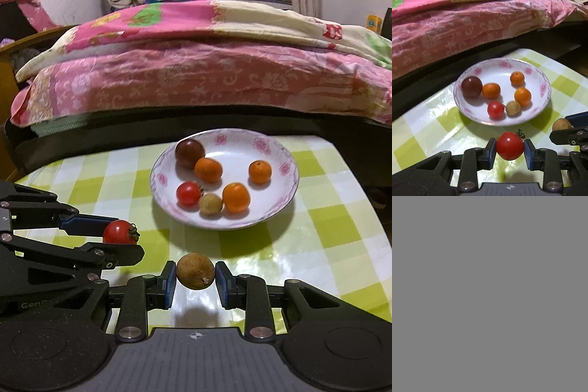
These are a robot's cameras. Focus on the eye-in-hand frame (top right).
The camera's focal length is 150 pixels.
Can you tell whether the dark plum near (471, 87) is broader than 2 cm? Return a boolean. true
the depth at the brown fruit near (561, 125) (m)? Close to 0.172 m.
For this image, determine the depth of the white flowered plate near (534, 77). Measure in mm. Roughly 308 mm.
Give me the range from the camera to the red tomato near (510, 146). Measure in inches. The depth is 5.4 in.
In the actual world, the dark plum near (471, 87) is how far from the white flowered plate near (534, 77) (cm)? roughly 13.5 cm
